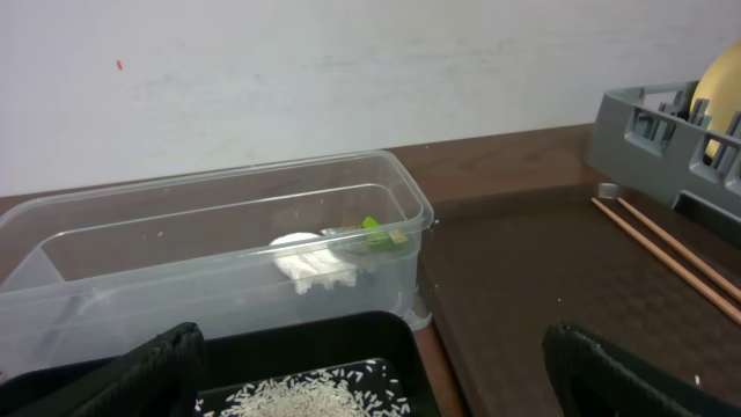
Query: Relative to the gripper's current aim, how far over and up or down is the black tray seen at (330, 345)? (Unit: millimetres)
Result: 30 millimetres to the left; 133 millimetres down
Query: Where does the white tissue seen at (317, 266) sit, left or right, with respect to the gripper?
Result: Left
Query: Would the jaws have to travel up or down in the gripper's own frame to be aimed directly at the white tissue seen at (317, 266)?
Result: Down
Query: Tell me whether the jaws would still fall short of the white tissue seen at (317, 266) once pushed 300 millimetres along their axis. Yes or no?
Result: No
